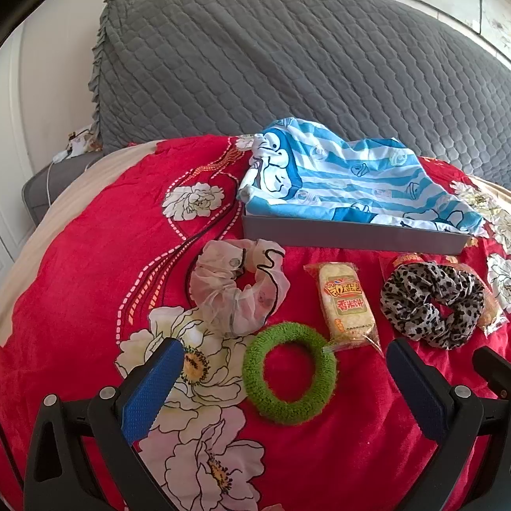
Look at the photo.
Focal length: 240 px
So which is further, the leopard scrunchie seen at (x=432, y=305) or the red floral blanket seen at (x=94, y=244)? The red floral blanket is the more distant one.
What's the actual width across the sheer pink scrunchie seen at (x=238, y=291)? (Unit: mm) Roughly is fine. Looks like 90mm.
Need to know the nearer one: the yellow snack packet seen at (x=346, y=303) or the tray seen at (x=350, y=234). the yellow snack packet
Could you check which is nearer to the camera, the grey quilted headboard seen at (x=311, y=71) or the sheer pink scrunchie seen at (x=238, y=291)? That's the sheer pink scrunchie.
